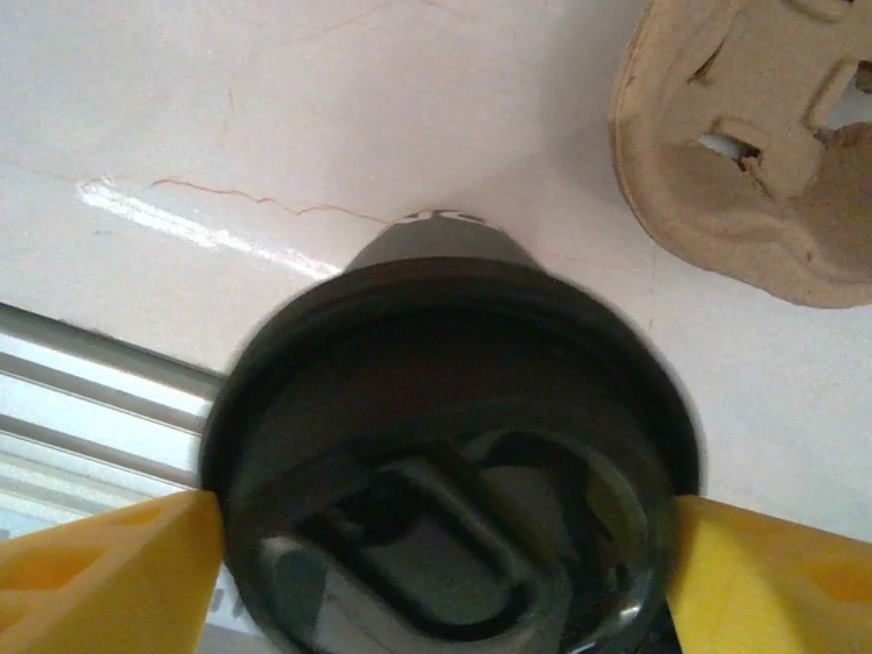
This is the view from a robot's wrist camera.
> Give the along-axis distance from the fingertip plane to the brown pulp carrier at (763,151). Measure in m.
It's 0.101 m.
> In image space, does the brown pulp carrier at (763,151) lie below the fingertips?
No.
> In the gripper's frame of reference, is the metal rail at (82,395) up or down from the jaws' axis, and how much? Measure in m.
The gripper's vertical error to the metal rail at (82,395), expressed in its own frame, is 0.047 m down.
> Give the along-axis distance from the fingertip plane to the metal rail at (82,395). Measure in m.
It's 0.107 m.
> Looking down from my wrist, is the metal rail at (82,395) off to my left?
Yes.
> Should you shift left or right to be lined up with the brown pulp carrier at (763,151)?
I'm going with right.
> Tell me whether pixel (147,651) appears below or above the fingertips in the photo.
In the photo, pixel (147,651) is below the fingertips.
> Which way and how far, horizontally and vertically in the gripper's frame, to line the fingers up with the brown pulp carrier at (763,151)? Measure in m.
The gripper should go 0.098 m to the right and 0.047 m up.
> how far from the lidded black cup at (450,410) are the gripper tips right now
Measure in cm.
About 3.4 cm.
